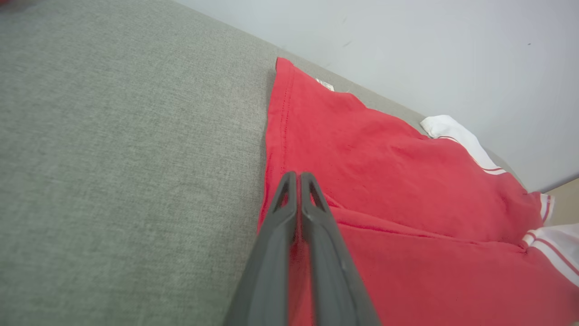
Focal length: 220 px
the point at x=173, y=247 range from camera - 105 millimeters
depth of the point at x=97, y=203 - 100 millimeters
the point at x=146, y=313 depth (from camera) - 89 millimeters
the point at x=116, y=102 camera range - 131 millimeters
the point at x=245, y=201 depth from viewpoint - 133 millimeters
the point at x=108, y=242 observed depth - 95 millimeters
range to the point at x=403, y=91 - 562 millimeters
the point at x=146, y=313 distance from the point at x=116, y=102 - 121 millimeters
